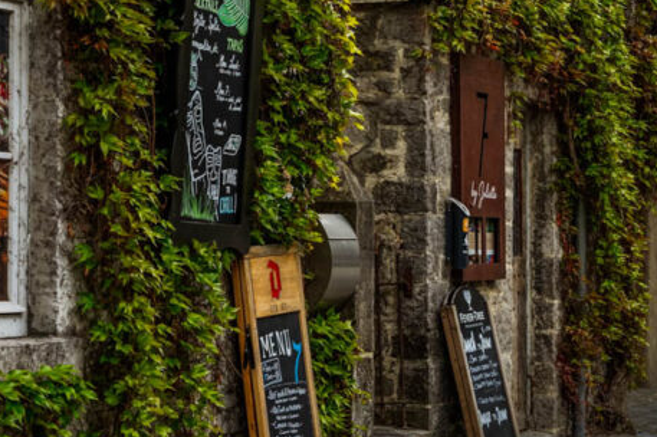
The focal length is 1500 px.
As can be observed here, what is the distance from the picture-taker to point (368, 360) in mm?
8557

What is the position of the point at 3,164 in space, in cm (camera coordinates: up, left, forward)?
(22, 131, 605)

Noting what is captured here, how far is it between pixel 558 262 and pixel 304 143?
4.42 metres

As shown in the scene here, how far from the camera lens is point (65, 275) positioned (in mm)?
6169

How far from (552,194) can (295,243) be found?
4.48 metres

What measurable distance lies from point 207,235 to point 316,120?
48.5 inches

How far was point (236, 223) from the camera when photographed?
7129 mm

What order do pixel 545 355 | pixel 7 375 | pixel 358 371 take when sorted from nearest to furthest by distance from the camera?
1. pixel 7 375
2. pixel 358 371
3. pixel 545 355

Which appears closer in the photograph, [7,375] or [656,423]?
[7,375]

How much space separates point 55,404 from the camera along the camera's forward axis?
5.82 metres

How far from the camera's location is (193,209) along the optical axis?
22.2ft

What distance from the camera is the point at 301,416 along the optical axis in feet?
24.6

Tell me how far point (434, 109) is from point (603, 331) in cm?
319

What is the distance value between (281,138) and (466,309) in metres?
2.55

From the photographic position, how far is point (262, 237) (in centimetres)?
749

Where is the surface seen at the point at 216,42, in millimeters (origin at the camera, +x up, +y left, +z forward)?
(811, 517, 6889)

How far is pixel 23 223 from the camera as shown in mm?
6123

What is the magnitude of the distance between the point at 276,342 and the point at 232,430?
1.57ft

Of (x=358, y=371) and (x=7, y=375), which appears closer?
(x=7, y=375)

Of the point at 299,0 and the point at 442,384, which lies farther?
the point at 442,384

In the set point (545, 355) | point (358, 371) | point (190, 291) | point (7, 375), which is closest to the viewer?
point (7, 375)

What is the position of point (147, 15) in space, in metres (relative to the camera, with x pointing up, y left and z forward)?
(0.88, 0.79, 6.48)

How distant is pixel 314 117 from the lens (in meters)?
7.82
